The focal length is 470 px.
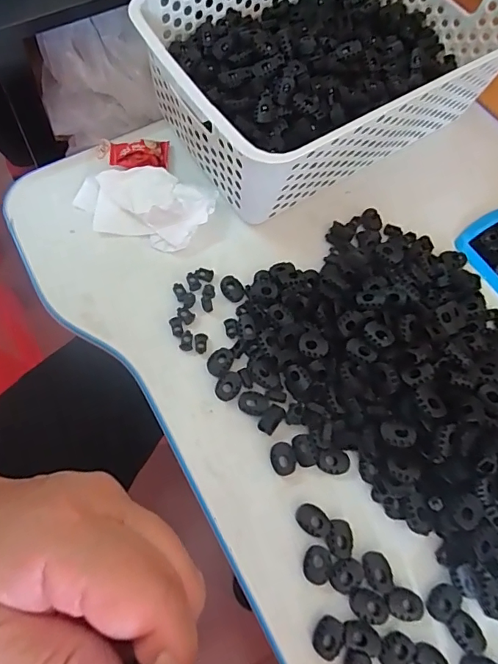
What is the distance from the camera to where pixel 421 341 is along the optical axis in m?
0.354

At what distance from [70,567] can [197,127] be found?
12.80 inches

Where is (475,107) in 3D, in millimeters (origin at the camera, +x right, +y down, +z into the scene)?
(235, -238, 496)

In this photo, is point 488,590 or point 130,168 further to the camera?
point 130,168

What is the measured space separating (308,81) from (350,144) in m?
0.063

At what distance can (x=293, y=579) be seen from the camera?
0.336m

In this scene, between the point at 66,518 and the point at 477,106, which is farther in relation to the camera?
the point at 477,106

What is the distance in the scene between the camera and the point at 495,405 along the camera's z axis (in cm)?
34.2

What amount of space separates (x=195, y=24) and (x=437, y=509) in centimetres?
43.7

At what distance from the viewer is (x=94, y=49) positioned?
0.423 metres

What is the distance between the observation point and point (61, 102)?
457 millimetres

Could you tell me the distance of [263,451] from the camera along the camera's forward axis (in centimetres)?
35.6

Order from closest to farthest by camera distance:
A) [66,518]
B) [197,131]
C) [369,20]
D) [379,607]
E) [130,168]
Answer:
[66,518] → [379,607] → [197,131] → [130,168] → [369,20]

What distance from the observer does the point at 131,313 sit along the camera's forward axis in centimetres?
37.8

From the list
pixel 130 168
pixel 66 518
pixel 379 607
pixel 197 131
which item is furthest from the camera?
pixel 130 168

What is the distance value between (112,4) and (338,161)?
0.250 metres

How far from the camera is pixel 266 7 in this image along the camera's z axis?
0.439 m

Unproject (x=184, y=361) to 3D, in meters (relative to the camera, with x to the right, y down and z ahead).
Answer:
(-0.052, 0.021, 0.371)

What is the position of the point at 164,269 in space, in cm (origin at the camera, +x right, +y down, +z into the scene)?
(-7.3, -5.4, 39.4)

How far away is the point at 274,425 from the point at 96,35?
396mm

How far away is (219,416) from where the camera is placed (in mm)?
361

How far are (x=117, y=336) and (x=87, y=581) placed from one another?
0.798 ft

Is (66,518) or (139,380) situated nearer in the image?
(66,518)
